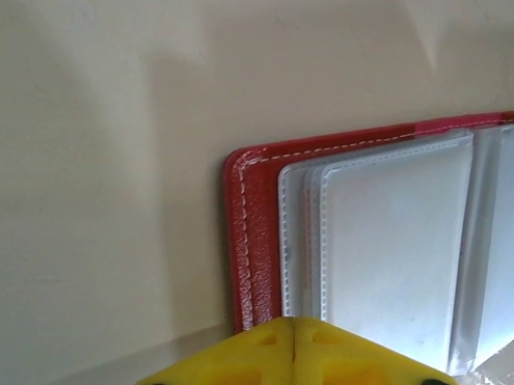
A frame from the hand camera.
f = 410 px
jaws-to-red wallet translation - Left 0.01 meters, up 0.04 meters, forward 0.01 meters
